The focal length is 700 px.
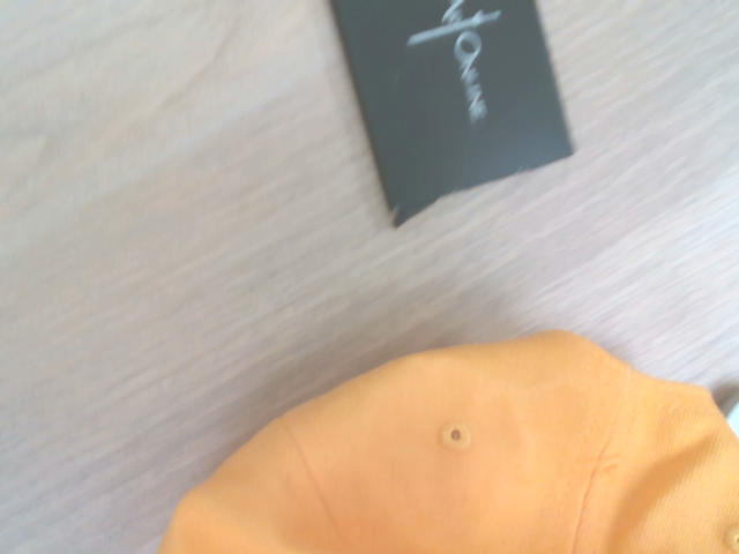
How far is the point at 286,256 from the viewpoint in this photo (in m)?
0.221

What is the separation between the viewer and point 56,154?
0.699 feet

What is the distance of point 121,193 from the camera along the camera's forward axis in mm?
216

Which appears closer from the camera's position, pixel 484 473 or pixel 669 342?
pixel 484 473

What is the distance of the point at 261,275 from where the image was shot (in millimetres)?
221

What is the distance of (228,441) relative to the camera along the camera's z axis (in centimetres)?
22.3

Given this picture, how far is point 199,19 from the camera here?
213 mm

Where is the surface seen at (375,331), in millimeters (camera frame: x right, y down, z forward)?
(2, 20, 225)

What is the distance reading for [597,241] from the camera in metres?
0.229

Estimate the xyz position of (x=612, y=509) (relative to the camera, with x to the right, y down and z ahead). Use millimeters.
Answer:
(69, 69, 202)

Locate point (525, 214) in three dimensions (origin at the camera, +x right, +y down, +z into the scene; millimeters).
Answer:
(50, -18, 227)

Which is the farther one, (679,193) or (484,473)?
(679,193)

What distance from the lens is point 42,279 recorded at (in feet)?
0.707

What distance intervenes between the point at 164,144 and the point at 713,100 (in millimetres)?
176

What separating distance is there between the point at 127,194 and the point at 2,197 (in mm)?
36

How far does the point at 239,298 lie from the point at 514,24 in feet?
0.392

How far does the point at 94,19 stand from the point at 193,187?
0.187 feet

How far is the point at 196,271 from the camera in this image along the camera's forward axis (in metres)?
0.219

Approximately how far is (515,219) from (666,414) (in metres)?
0.074

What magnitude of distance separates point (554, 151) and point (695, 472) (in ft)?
0.337

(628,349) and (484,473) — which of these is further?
(628,349)
